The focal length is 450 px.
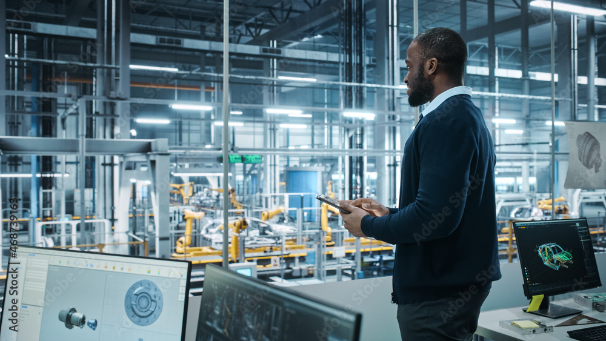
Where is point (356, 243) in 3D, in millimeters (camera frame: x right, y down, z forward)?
(957, 1312, 8195)

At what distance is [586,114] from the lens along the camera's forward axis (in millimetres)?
10805

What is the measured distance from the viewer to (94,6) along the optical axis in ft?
40.6

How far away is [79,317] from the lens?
4.17ft

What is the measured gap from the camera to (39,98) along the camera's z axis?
41.0 ft

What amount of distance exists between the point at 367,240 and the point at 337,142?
1256cm

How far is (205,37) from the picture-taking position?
14.6 m

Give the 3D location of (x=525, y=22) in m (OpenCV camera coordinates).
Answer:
(5.01, -3.34, 10.22)

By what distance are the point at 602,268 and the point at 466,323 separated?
2.64m

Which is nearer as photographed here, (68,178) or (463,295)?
(463,295)

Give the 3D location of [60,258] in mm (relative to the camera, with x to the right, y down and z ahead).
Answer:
(-717, 262, 1346)

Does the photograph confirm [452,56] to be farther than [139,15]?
No

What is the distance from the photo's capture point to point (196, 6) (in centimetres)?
1398

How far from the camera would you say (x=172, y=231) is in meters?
8.39

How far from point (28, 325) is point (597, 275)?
255cm

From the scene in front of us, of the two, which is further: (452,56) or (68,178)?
(68,178)

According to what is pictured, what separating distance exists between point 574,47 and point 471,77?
8.98 meters

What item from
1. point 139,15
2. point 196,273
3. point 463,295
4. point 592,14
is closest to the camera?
point 463,295

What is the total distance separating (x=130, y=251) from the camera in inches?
314

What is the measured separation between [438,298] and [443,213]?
28 centimetres

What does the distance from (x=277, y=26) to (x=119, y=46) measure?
5660mm

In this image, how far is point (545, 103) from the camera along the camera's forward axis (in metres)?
18.8

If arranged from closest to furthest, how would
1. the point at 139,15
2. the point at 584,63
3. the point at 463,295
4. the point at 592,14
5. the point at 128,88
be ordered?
the point at 463,295, the point at 592,14, the point at 128,88, the point at 584,63, the point at 139,15
